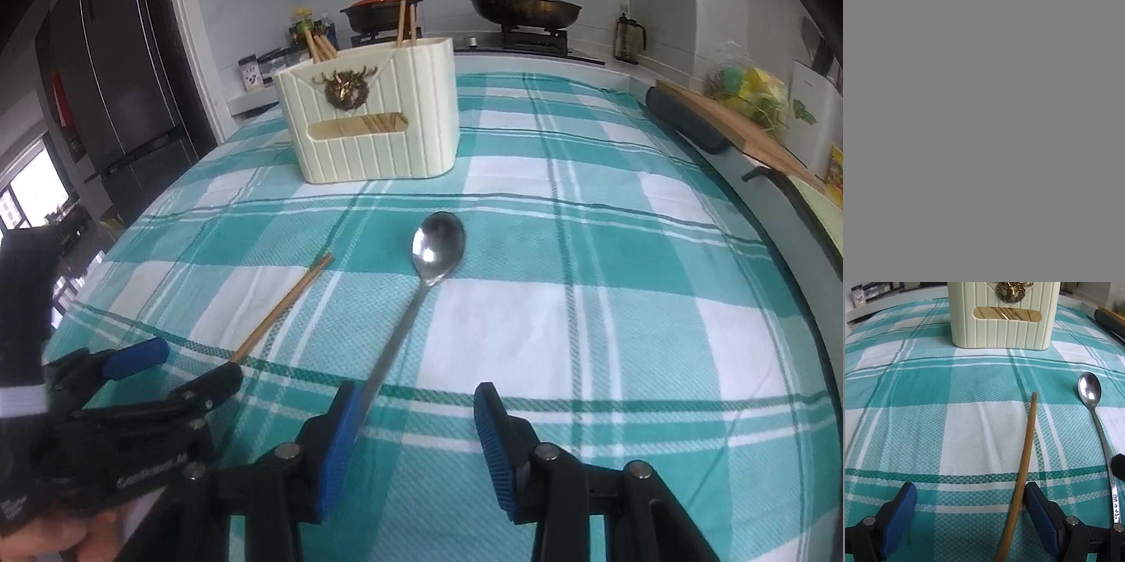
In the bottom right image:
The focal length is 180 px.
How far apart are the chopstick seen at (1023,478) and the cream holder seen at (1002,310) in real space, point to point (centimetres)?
21.0
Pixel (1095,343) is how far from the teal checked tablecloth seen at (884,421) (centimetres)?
43.9
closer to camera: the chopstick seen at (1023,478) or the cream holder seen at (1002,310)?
chopstick
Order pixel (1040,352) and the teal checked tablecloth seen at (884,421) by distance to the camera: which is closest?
teal checked tablecloth seen at (884,421)
